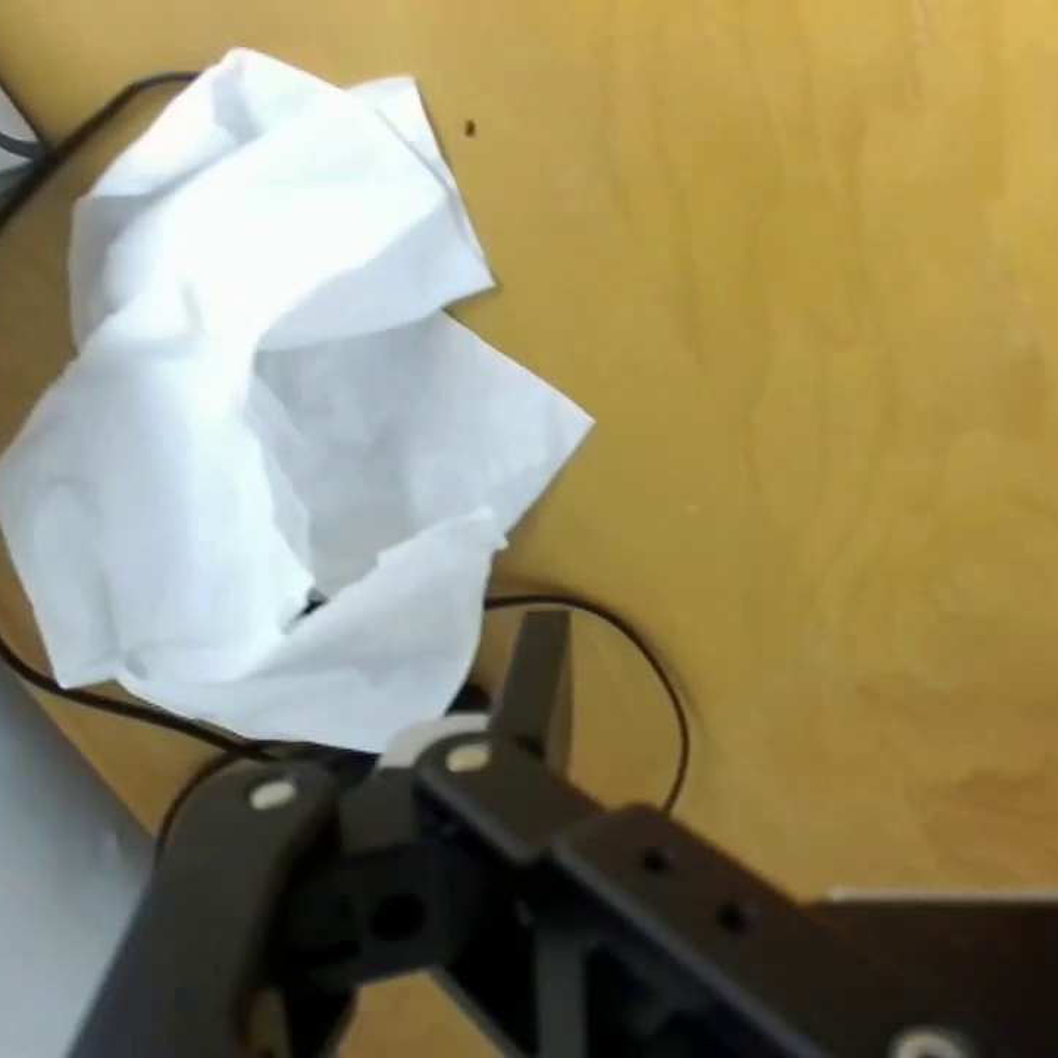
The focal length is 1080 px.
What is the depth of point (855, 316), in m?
0.335
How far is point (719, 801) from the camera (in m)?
0.424
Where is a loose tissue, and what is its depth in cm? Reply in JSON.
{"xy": [250, 397], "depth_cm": 28.6}
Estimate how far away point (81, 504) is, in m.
0.314
